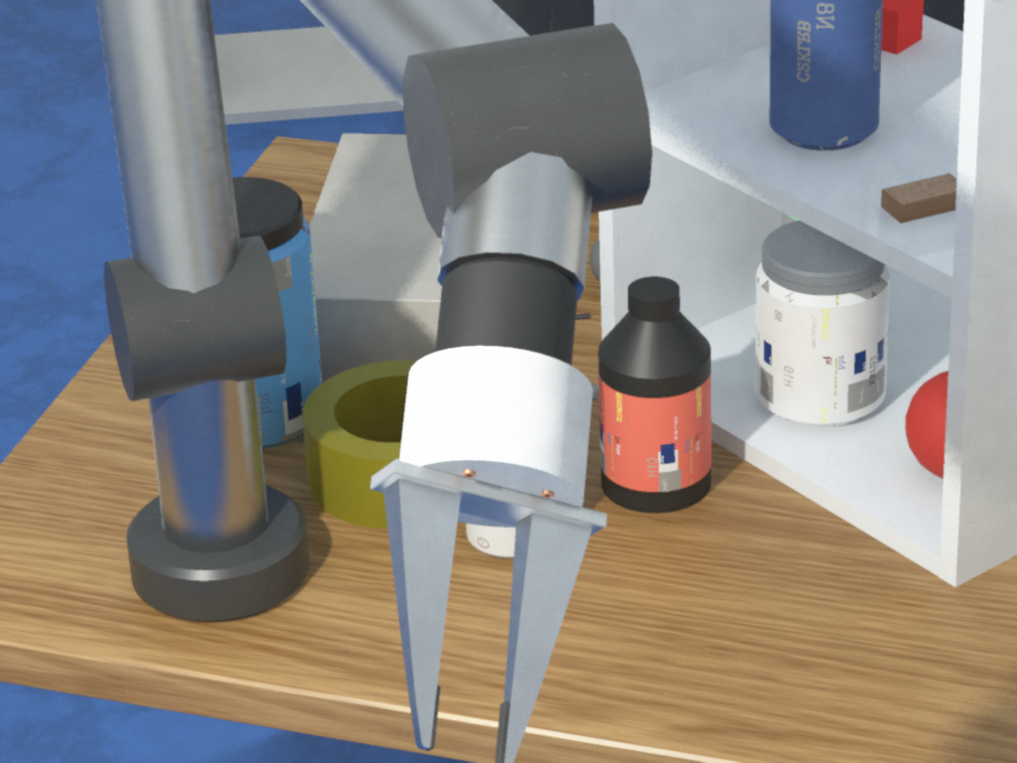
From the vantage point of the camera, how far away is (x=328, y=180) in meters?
2.02

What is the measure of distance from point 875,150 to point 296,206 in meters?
0.34

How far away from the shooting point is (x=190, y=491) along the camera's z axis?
1.67 meters

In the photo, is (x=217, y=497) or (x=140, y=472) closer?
(x=217, y=497)

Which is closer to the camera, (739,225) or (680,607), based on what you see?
(680,607)

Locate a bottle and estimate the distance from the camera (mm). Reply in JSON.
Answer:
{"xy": [654, 403], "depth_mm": 1733}

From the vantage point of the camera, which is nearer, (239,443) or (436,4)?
(436,4)

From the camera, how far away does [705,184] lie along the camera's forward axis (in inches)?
74.02

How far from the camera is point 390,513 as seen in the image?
1.17 metres

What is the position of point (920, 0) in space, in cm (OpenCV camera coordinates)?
(25.1, -23.2, 184.8)

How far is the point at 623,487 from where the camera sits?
5.808 ft

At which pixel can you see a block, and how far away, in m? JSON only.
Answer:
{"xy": [921, 198], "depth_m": 1.659}

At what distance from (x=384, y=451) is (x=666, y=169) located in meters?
0.26

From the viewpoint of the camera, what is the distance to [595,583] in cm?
171.2

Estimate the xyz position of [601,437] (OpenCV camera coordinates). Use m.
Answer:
(0.054, 0.033, 1.775)

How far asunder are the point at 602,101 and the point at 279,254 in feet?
1.94

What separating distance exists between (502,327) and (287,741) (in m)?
1.64

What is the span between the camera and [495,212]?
1204mm

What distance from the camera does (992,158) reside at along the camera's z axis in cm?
156.7
